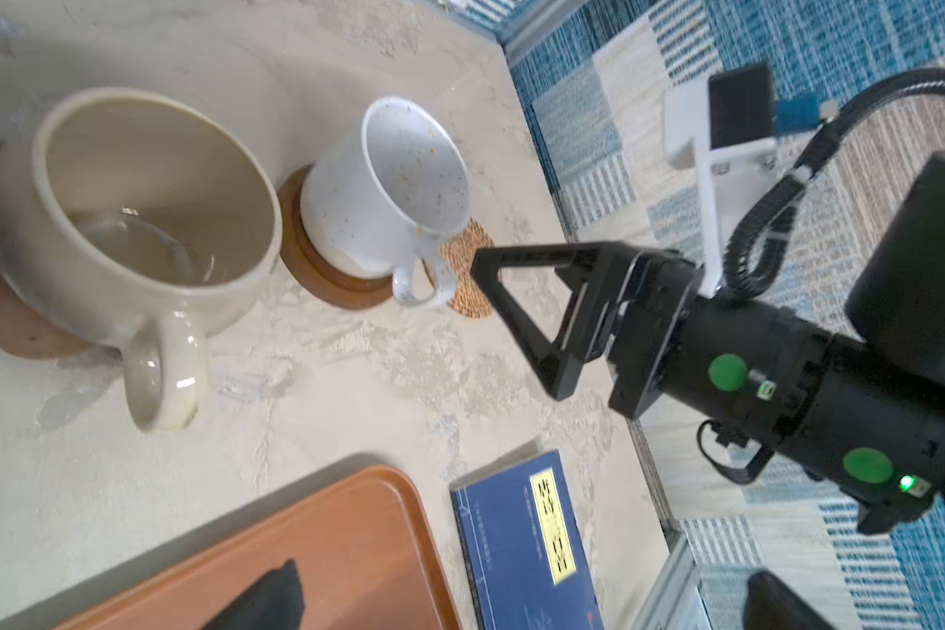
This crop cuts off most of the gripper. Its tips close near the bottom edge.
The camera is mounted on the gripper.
Input: How far is the beige cup at (131, 211) laterally from where the fingertips are (meters)?
Output: left 0.206m
Input: Tell me the distance between the camera and the beige cup at (131, 211). I need it in meters.
Output: 0.248m
